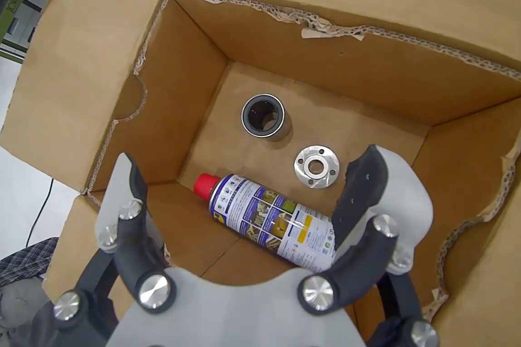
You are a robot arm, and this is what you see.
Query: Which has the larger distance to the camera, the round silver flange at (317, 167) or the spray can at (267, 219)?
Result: the round silver flange
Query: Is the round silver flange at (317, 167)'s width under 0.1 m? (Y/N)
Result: Y
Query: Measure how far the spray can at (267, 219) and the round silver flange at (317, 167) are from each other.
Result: 0.100 m
